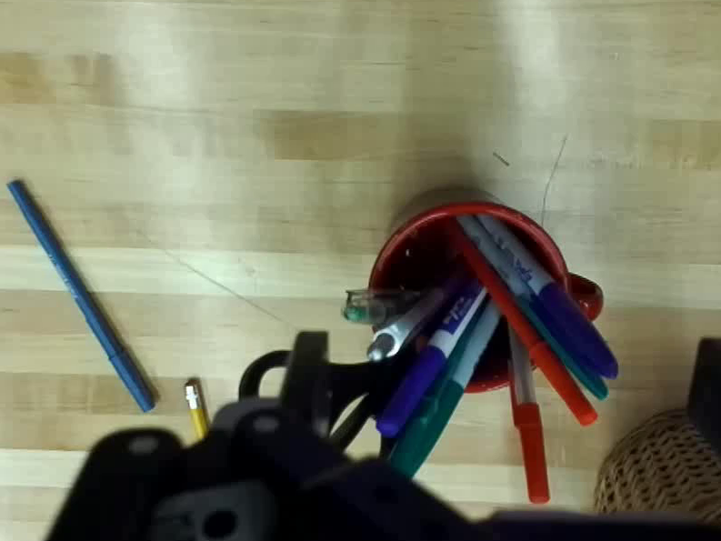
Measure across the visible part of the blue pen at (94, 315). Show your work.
Actual span: about 15.0 cm
Edges: (11, 181), (153, 409)
Span in pixels = sqrt((153 - 11)^2 + (409 - 181)^2) = 269 px
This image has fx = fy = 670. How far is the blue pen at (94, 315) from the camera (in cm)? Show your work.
Distance = focal length * actual span / span in pixels = 670 * 15.0 / 269 = 37.4 cm
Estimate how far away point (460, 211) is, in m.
0.292
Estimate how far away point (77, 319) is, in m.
0.392
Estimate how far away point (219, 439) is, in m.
0.116
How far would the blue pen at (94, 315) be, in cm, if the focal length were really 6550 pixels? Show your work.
Distance = focal length * actual span / span in pixels = 6550 * 15.0 / 269 = 365.2 cm
